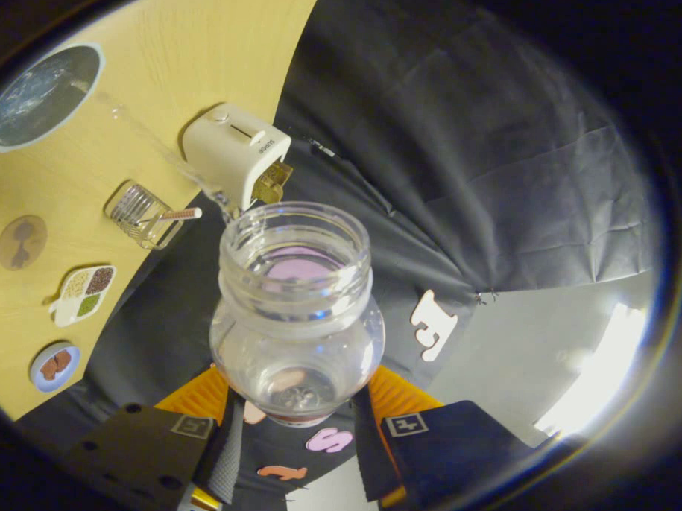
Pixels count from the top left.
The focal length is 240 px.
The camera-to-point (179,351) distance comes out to 568 millimeters.
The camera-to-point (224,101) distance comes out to 329 millimeters.
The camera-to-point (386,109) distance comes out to 614 millimeters.
